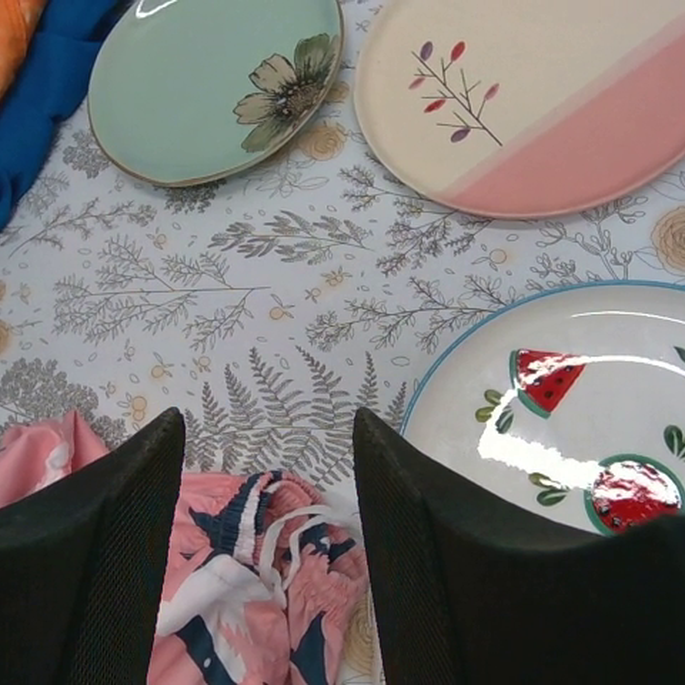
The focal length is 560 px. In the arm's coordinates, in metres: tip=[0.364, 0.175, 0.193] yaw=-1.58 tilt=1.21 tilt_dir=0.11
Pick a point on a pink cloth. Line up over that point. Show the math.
Pink cloth: pixel (266, 578)
Where the gripper would land: (372, 478)
Error right in the image ≈ -0.051 m
Error up in the image ≈ -0.050 m
Image right, in the arm's axes = (cos(yaw), sin(yaw)) = (cos(-1.58), sin(-1.58)) = (-0.009, -1.000)
Image up, in the arm's axes = (-sin(yaw), cos(yaw)) = (1.000, -0.009)
Move = error right * image right + error up * image up = -0.051 * (-0.009, -1.000) + (-0.050) * (1.000, -0.009) = (-0.050, 0.051) m
Goal = tip + move = (0.364, 0.175) + (-0.050, 0.051) = (0.314, 0.226) m
Length of the move = sqrt((-0.050)^2 + 0.051^2) = 0.071 m
Lined up to begin with (within 0.02 m)? 0.071 >= 0.02, so no
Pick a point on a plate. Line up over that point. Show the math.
Plate: pixel (203, 84)
Where the gripper would land: (372, 478)
Error right in the image ≈ -0.105 m
Error up in the image ≈ 0.285 m
Image right, in the arm's axes = (cos(yaw), sin(yaw)) = (cos(-1.58), sin(-1.58)) = (-0.009, -1.000)
Image up, in the arm's axes = (-sin(yaw), cos(yaw)) = (1.000, -0.009)
Move = error right * image right + error up * image up = -0.105 * (-0.009, -1.000) + 0.285 * (1.000, -0.009) = (0.286, 0.102) m
Goal = tip + move = (0.364, 0.175) + (0.286, 0.102) = (0.650, 0.277) m
Length of the move = sqrt(0.286^2 + 0.102^2) = 0.304 m
Lined up to begin with (within 0.02 m)? 0.304 >= 0.02, so no
